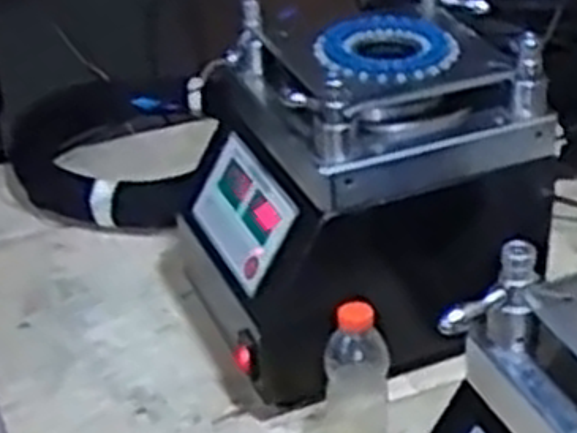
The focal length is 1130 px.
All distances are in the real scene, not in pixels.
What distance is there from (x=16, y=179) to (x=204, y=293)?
28.5cm

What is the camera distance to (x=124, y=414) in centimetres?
100.9

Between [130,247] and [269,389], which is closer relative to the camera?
[269,389]

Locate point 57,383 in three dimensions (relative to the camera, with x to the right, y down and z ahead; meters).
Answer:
(-0.205, 0.152, 1.057)

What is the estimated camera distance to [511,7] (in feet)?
3.836

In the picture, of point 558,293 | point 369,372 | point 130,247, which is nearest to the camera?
point 558,293

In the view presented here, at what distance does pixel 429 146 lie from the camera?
92.5cm

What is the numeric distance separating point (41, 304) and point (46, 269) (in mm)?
53

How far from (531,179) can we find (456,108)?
143 millimetres

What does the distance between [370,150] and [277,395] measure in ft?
0.793

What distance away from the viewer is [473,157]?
93.5 cm

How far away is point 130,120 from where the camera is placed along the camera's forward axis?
4.812 ft

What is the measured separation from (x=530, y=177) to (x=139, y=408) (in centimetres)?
40.7

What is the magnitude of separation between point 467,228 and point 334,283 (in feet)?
0.522

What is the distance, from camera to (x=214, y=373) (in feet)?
3.411

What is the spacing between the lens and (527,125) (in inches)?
37.02

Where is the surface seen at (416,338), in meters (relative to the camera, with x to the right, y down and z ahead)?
(0.118, 0.113, 1.032)

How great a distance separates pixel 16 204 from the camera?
1282mm

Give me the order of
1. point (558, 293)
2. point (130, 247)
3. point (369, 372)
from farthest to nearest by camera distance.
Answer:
point (130, 247) → point (369, 372) → point (558, 293)

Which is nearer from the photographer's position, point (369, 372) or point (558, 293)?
point (558, 293)

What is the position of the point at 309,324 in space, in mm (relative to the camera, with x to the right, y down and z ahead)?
(18, 91, 956)

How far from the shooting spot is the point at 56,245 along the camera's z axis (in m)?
1.240
